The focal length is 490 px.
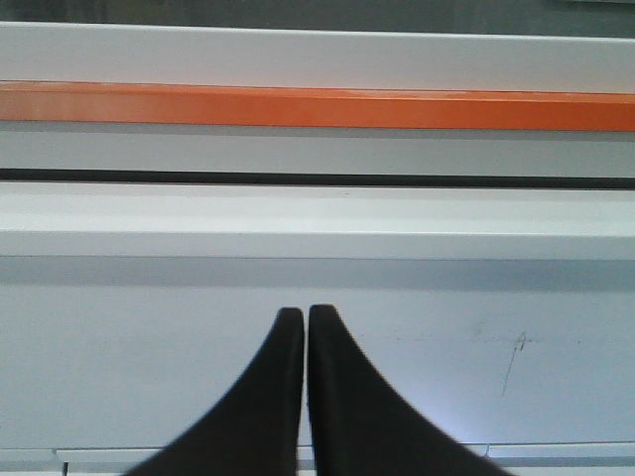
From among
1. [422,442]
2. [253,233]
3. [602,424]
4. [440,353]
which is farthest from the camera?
[602,424]

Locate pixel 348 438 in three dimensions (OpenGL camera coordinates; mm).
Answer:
(5, -30, -65)

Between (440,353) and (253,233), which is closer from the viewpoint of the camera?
(253,233)

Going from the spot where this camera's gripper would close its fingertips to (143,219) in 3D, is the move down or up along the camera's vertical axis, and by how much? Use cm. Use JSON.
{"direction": "up", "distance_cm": 2.8}

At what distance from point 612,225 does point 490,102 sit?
118 mm

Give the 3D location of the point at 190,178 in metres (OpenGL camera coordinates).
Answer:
(-0.086, 0.027, -0.355)

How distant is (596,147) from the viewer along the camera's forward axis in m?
0.36

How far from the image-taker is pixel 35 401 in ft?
1.23

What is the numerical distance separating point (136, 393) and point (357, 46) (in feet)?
0.99

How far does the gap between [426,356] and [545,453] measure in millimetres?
160

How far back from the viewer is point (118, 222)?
0.31m

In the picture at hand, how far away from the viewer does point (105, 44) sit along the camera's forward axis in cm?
31.2

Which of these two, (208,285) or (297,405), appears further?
(208,285)

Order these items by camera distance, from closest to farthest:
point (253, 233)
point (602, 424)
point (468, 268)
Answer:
point (253, 233) < point (468, 268) < point (602, 424)

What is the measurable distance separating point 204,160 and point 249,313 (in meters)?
0.11

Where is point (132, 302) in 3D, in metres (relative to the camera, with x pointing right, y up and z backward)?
(-0.121, -0.060, -0.337)

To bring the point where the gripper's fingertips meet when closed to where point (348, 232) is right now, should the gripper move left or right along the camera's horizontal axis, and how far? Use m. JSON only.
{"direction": "right", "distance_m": 0.026}

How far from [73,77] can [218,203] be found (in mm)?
124

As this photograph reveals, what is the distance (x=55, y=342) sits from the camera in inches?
13.75

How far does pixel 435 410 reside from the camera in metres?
0.40

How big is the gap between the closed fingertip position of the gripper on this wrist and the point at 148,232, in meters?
0.21

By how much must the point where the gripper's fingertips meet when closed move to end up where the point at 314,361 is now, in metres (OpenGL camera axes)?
(0.001, 0.001, 0.024)

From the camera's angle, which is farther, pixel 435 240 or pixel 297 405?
pixel 435 240

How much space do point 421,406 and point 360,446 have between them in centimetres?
36.3

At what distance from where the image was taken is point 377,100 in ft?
1.04

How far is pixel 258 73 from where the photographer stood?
12.87 inches

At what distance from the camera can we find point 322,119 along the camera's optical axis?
0.32 meters
